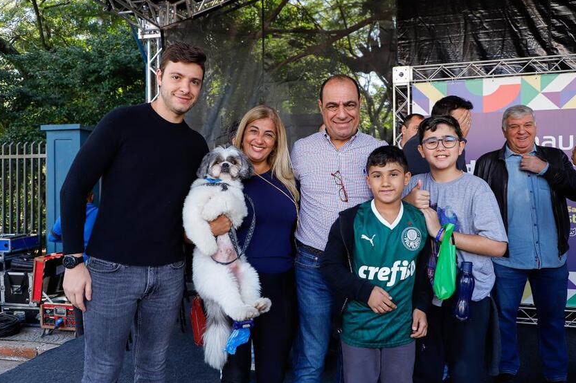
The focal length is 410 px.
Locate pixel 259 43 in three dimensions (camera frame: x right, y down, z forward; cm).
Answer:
(-41, -216, 604)

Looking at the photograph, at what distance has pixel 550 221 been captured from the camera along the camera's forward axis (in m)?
3.19

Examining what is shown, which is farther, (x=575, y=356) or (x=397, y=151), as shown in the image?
(x=575, y=356)

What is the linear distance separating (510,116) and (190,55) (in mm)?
2423

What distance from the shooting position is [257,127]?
258 cm

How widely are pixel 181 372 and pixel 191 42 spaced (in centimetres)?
450

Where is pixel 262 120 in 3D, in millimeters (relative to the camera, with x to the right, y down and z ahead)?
(-162, -441, 2569)

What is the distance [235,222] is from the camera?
7.91 ft

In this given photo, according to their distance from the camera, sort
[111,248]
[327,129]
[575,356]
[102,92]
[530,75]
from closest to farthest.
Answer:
1. [111,248]
2. [327,129]
3. [575,356]
4. [530,75]
5. [102,92]

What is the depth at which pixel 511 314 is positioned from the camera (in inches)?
126

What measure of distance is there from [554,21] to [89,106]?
1210cm

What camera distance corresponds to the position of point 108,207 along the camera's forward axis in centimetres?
210

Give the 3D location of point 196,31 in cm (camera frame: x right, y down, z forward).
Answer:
(-133, -233, 603)

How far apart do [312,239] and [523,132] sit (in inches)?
73.6

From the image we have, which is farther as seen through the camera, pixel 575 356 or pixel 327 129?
pixel 575 356

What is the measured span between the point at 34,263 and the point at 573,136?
6.54 m

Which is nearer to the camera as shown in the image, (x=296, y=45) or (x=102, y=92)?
(x=296, y=45)

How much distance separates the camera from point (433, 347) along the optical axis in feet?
7.64

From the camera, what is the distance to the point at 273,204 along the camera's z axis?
8.03 ft

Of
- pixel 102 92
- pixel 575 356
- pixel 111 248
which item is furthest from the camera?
pixel 102 92

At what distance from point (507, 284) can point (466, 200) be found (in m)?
1.30

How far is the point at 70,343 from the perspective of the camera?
14.9ft

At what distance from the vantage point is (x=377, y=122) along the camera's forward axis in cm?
570
